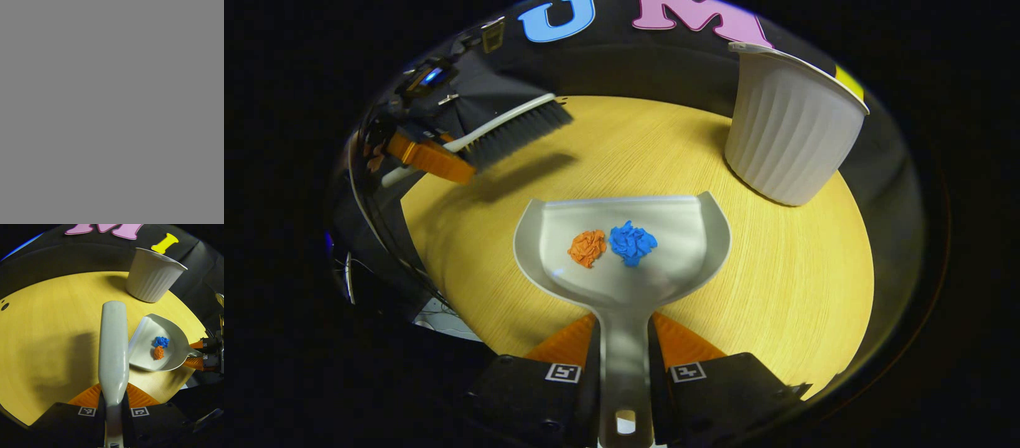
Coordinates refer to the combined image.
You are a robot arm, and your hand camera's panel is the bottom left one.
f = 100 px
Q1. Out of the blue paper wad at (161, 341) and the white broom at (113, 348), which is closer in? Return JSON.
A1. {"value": "white broom"}

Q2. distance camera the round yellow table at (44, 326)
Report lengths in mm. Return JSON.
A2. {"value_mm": 233}

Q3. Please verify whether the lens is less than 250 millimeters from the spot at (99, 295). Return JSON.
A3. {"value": false}

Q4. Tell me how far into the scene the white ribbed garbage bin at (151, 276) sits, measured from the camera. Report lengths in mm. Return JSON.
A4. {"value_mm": 251}

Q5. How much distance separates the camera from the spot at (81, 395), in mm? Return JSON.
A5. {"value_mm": 96}

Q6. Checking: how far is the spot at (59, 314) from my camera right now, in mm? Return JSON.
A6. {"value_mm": 263}

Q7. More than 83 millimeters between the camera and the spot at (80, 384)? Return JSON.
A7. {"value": true}

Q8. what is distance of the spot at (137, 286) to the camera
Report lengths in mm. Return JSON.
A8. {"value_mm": 315}

